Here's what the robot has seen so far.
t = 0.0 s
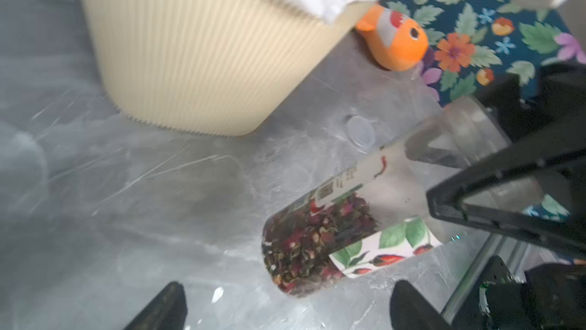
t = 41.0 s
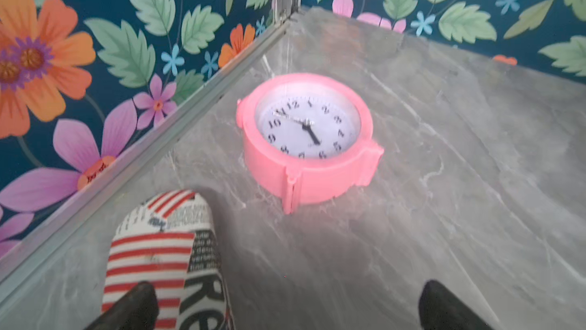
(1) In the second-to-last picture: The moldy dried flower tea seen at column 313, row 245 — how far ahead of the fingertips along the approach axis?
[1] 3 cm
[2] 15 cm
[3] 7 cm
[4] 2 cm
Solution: 3
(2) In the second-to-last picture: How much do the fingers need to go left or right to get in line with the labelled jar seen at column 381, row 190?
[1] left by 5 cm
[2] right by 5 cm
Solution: 2
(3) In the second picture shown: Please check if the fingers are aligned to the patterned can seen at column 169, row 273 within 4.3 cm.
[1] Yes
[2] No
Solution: 2
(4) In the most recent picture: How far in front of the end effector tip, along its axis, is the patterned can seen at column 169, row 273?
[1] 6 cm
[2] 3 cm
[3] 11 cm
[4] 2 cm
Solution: 2
